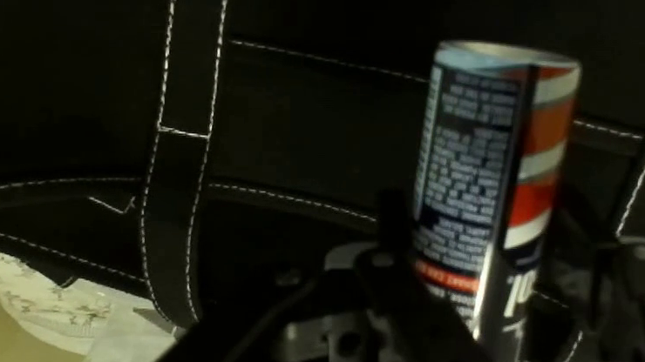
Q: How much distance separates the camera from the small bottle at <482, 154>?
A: That's 14.9cm.
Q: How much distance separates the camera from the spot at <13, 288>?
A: That's 129.6cm.
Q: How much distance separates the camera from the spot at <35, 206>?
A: That's 33.7cm.
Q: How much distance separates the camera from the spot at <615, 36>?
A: That's 25.0cm.
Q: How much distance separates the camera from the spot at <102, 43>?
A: That's 30.8cm.
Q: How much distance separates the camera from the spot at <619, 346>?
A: That's 11.8cm.
